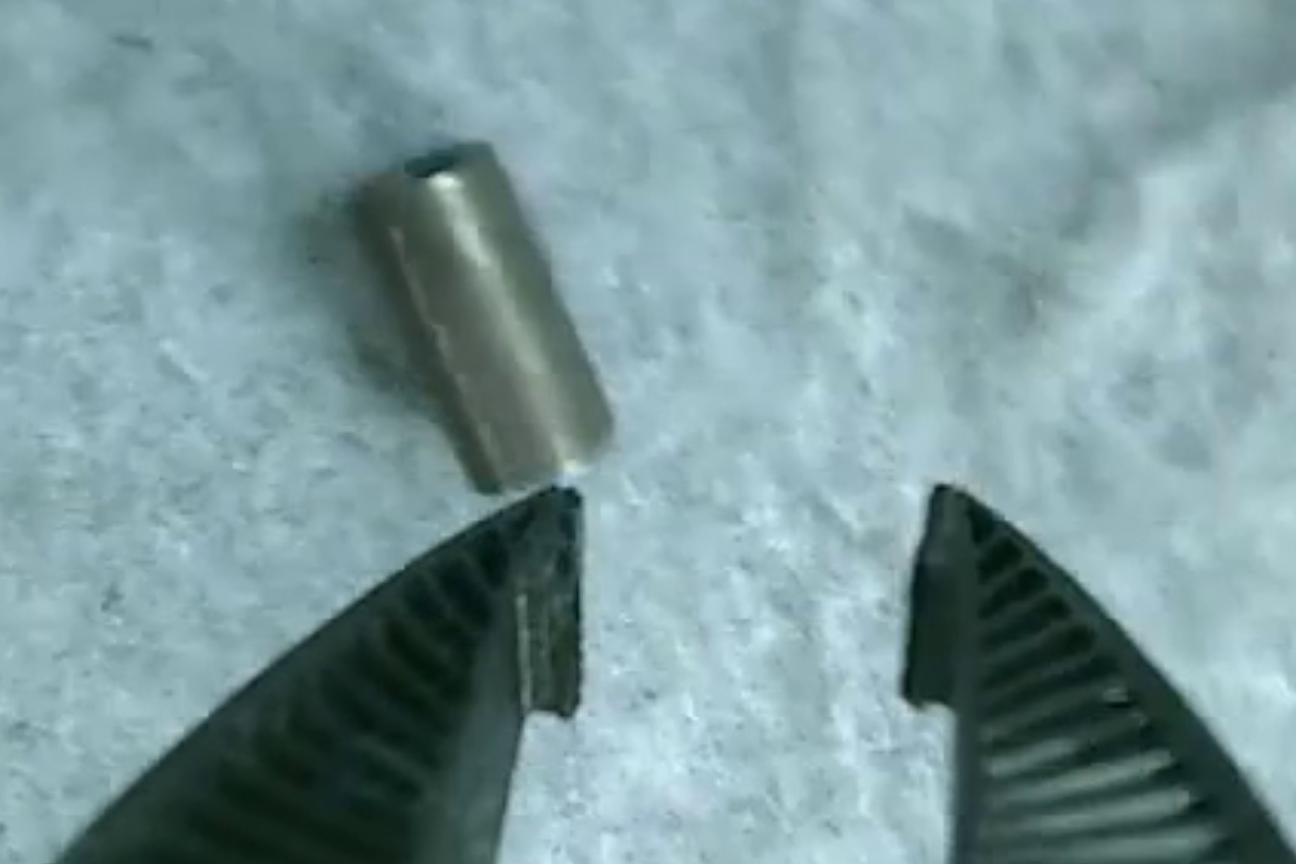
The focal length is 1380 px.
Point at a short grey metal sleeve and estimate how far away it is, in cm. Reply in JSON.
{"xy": [454, 246], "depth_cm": 14.9}
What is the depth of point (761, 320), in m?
0.16
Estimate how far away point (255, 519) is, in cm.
15.9
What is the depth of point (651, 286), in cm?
15.4
